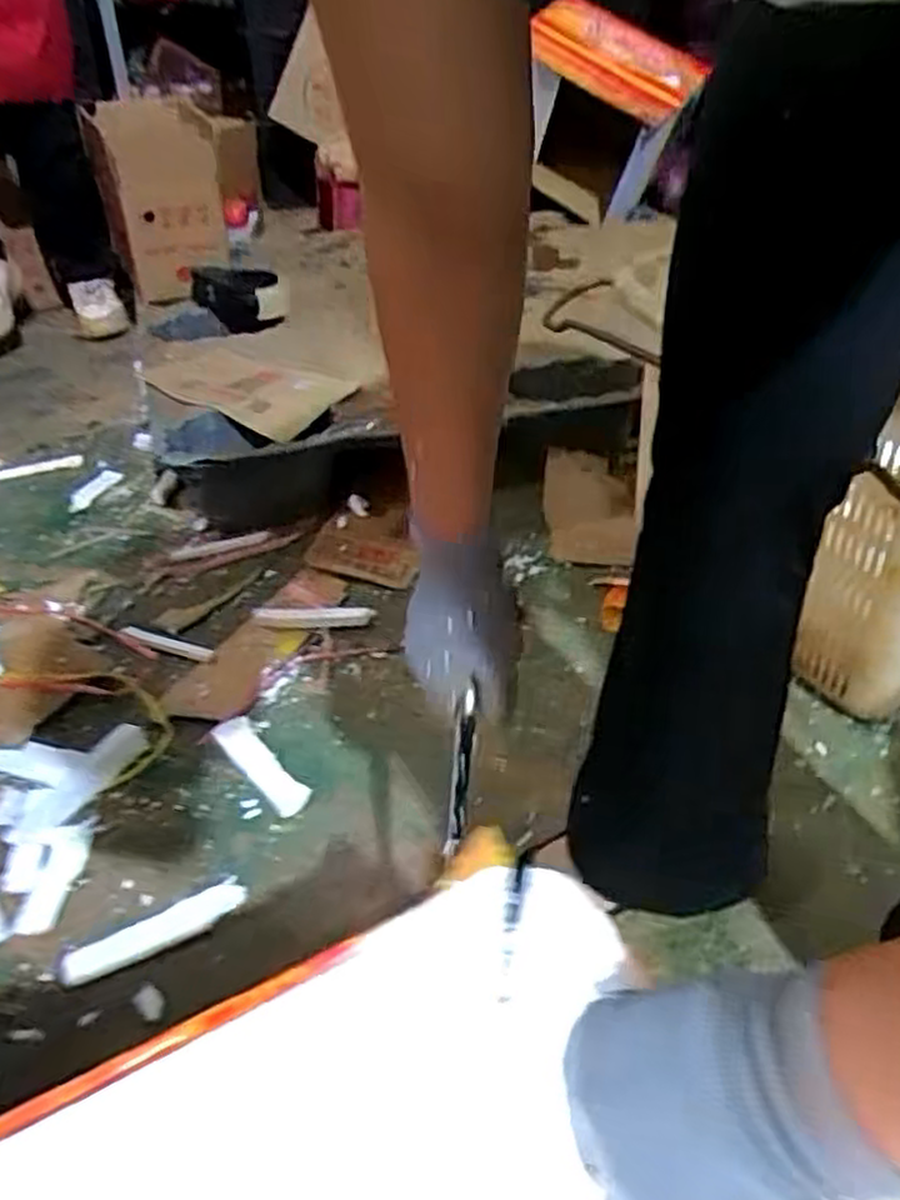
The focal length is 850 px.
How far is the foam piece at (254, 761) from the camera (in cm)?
82.3
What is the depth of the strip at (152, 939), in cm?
68.0
